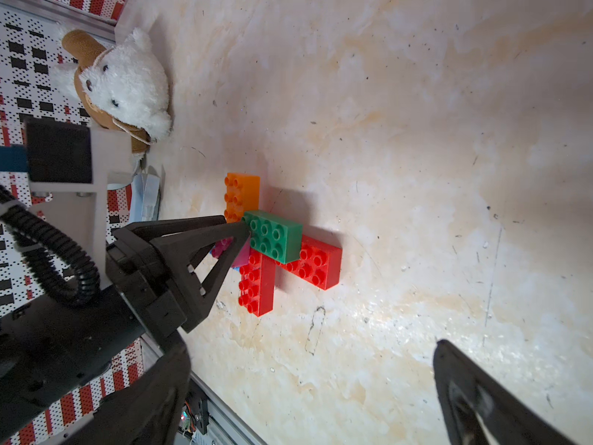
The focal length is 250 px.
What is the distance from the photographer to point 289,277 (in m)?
0.27

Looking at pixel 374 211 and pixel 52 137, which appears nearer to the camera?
pixel 52 137

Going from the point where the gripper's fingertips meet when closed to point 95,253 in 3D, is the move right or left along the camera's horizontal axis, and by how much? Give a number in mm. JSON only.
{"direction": "left", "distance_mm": 125}

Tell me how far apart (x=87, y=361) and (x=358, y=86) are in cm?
25.1

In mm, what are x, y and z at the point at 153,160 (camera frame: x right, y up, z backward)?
(-293, 119, -524)

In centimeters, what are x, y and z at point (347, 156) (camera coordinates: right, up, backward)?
(4.2, 5.1, -20.5)

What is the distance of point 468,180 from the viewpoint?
14.8cm

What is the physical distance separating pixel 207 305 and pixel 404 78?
0.693ft

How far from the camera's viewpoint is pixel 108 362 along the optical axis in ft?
0.56

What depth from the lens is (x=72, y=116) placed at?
63.0cm

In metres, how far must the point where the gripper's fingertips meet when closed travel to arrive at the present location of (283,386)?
0.24

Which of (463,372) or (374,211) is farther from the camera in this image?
(374,211)

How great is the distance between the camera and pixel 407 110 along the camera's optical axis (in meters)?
0.17

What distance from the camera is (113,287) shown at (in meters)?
0.17

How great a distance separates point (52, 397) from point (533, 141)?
0.30 metres

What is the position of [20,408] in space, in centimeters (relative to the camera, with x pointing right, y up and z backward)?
(-14.6, -9.2, -14.0)

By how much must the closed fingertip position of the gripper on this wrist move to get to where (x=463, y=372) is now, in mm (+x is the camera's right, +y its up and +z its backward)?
(50, 4, 17)

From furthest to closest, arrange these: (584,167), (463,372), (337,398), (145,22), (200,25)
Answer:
(145,22) → (200,25) → (337,398) → (584,167) → (463,372)

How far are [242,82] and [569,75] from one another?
0.906 feet

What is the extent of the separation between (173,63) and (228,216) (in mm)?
309

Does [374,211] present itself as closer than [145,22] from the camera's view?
Yes

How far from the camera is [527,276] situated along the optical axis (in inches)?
5.26

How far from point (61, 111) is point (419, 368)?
0.86 meters

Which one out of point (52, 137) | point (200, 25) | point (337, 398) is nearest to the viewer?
point (52, 137)

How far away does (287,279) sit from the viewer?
27.3cm

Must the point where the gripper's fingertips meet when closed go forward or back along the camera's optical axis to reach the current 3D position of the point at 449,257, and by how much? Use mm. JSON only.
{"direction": "forward", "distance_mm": 64}

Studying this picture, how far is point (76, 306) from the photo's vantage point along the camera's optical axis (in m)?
0.15
